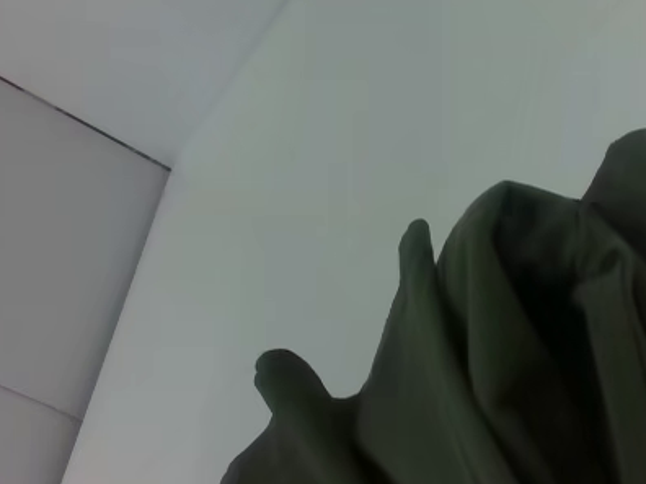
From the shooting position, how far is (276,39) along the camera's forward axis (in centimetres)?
109.0

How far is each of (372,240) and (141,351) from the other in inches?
18.95

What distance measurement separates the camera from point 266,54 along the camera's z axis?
1.113m

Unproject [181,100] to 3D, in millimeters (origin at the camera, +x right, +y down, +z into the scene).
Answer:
(-175, -177, 1248)

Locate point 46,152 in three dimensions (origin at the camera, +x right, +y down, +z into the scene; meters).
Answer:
(-0.336, -0.109, 1.233)

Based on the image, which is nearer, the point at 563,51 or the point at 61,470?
the point at 563,51

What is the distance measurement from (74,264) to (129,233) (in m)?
0.092

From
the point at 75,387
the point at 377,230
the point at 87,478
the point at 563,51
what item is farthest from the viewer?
the point at 75,387

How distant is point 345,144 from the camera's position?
0.683 m

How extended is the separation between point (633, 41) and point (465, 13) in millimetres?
209

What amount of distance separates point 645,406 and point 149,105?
105.7 cm

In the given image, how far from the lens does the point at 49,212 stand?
1191 millimetres

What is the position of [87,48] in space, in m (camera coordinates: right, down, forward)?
(-0.280, -0.232, 1.204)

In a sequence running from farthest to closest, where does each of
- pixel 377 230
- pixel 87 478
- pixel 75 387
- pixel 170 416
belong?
pixel 75 387 → pixel 87 478 → pixel 170 416 → pixel 377 230

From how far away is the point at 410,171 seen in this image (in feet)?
1.782

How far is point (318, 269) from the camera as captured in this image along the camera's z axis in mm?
606

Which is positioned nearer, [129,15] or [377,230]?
[377,230]

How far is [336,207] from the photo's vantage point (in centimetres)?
63.4

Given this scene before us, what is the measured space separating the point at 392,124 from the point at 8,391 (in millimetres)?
612

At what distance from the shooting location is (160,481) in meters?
0.703

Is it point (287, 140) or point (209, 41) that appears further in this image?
point (209, 41)

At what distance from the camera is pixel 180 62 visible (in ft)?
3.953

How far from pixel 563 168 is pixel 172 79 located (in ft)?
2.942
